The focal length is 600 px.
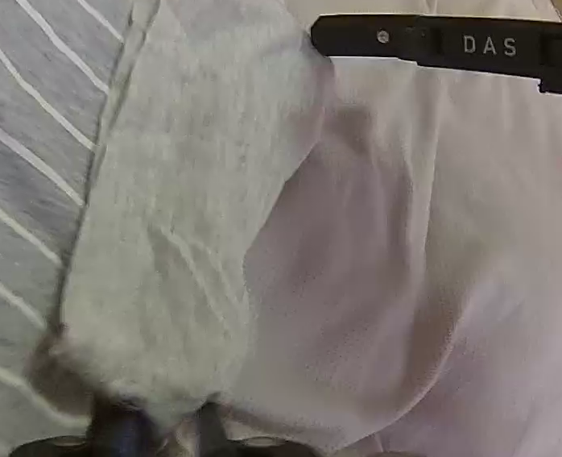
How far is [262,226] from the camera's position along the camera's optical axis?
203mm

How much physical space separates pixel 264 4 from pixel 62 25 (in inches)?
3.57

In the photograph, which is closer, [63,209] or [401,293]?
[63,209]

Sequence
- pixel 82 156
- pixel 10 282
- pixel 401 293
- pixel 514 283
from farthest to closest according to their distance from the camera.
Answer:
pixel 514 283, pixel 401 293, pixel 82 156, pixel 10 282

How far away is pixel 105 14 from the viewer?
0.550 ft

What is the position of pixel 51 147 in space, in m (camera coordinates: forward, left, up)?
(0.143, 0.057, 0.021)

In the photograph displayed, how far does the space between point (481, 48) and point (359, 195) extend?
88 mm

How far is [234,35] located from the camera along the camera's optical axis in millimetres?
198

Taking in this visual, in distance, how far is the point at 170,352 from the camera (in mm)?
140

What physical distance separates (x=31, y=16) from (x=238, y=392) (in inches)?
4.95

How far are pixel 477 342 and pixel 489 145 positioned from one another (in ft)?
0.475

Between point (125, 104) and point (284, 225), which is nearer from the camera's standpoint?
point (125, 104)

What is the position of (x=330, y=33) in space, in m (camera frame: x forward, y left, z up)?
(0.232, -0.022, 0.078)

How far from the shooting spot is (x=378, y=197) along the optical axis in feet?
0.890

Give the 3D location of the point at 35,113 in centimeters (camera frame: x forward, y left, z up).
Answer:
(14.0, 6.1, 3.0)

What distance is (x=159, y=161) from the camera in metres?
0.160

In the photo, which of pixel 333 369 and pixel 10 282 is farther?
pixel 333 369

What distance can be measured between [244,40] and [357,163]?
0.286ft

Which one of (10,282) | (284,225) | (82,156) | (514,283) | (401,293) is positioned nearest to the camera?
(10,282)

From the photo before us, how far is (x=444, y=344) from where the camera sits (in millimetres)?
285

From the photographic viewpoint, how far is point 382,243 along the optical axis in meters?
0.264

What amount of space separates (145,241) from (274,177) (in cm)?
6.0

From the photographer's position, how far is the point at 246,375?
0.599ft
